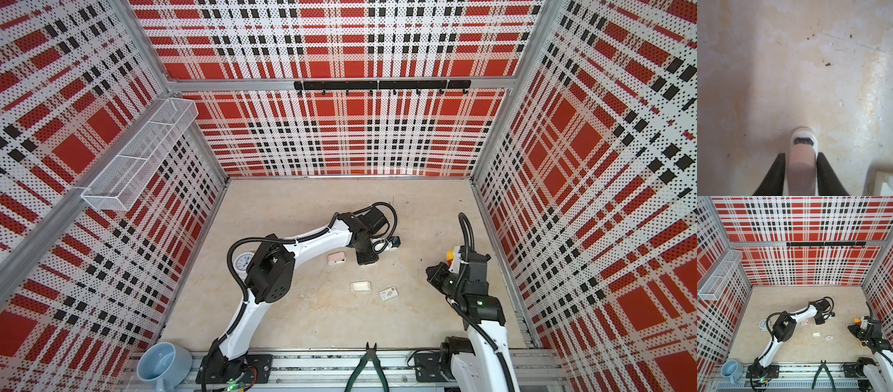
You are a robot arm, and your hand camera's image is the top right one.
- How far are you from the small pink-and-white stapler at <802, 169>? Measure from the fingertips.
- About 1.6 cm from the small pink-and-white stapler at <802, 169>.
